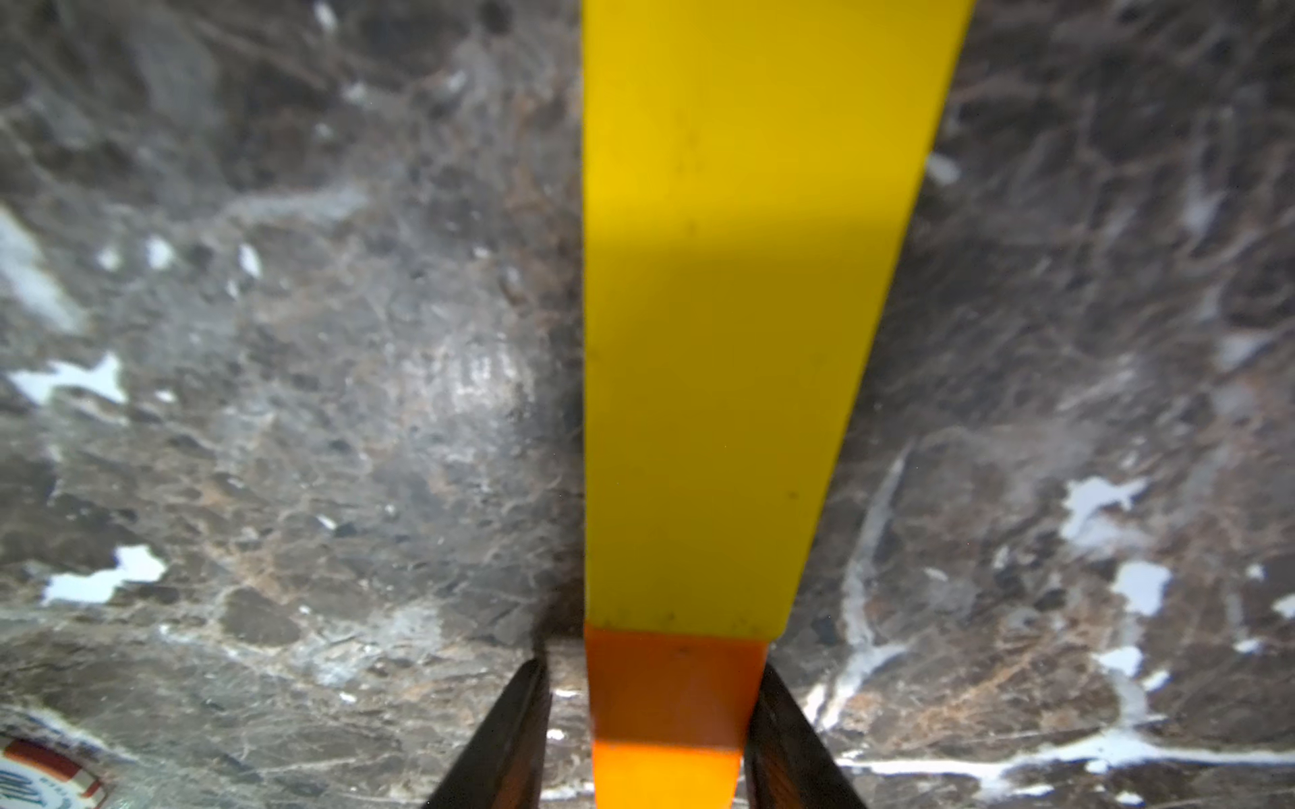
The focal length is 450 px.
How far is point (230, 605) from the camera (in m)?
0.091
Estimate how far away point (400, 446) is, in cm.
7.2
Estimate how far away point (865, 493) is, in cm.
7.3
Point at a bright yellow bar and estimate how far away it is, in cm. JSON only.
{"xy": [699, 549], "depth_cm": 6.1}
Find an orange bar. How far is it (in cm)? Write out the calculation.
Position in the image: (672, 686)
Edge pixels: (592, 716), (745, 731)
Size in pixels = sqrt((745 - 592)^2 + (731 - 716)^2) = 154 px
True size: about 2.7 cm
Depth = focal length * true size / size in pixels = 450 * 2.7 / 154 = 7.9 cm
